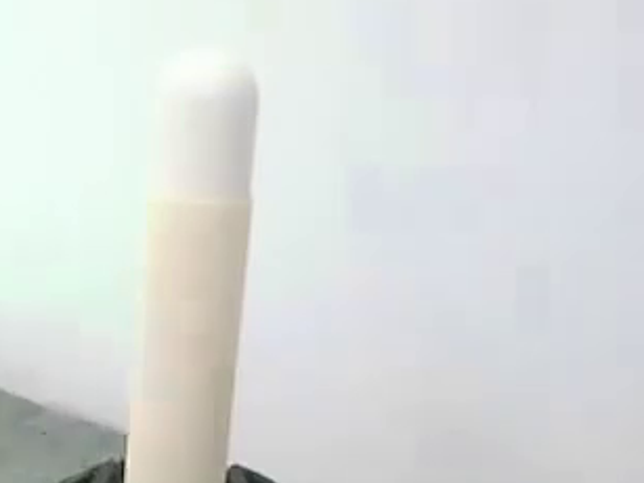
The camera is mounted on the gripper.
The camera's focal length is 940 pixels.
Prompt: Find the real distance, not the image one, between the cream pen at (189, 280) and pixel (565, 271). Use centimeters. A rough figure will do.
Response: approx. 32 cm

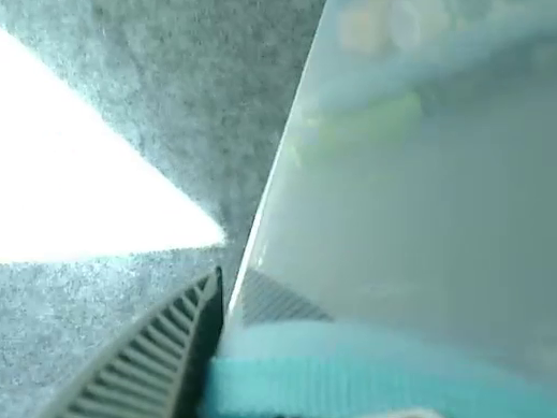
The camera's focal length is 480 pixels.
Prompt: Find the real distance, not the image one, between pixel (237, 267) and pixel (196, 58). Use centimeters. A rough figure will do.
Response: approx. 10 cm

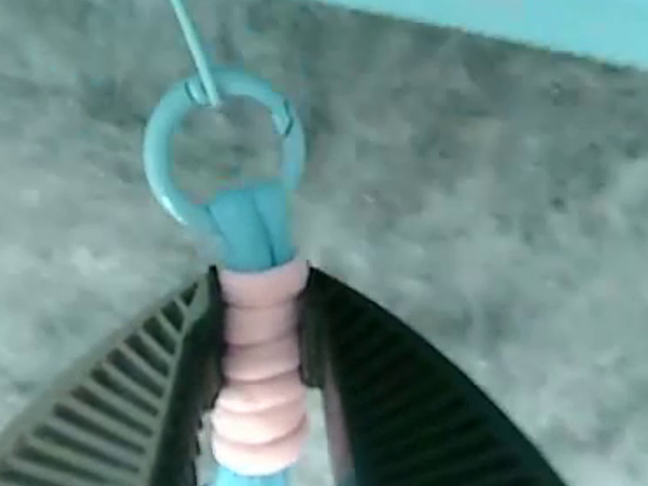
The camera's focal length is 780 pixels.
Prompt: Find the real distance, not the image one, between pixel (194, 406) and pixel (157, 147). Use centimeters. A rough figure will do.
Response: approx. 4 cm

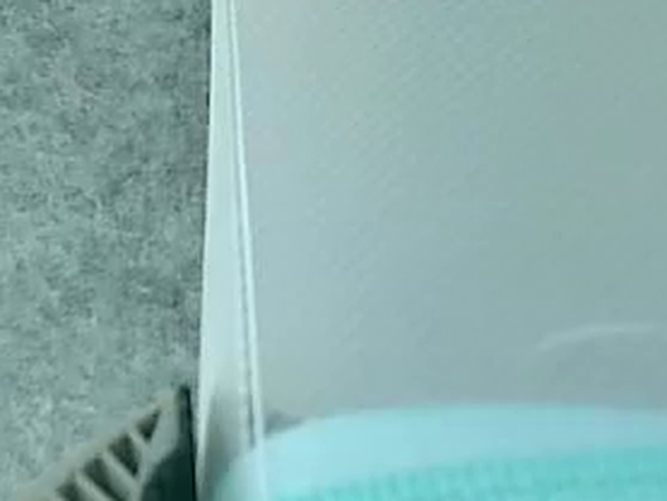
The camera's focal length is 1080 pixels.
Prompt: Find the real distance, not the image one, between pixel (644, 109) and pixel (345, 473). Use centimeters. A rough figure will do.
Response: approx. 11 cm

